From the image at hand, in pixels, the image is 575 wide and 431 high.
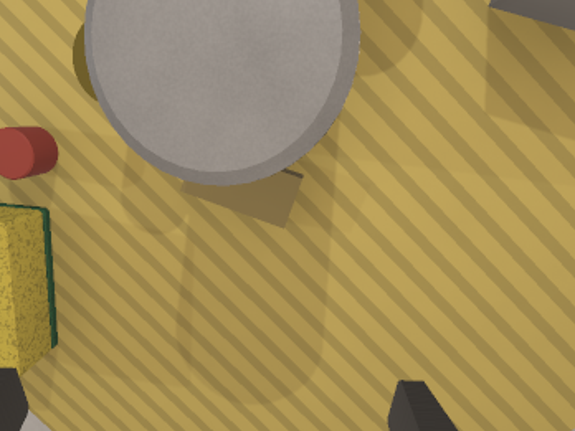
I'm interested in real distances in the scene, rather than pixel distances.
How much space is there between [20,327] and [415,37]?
9.50 inches

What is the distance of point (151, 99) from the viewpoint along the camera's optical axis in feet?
0.354

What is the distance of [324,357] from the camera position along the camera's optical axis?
0.253 metres

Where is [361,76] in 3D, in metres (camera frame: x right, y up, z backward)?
(0.033, 0.064, -0.220)

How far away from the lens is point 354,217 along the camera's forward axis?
23.4 centimetres

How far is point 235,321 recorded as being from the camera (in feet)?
0.829

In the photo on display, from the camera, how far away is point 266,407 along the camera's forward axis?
10.37 inches

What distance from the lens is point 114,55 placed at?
10.6 centimetres

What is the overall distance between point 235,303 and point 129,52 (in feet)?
0.554

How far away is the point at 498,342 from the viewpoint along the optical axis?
0.797ft

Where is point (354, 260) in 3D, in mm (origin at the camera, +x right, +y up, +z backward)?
(34, -23, -239)

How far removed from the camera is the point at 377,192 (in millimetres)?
231
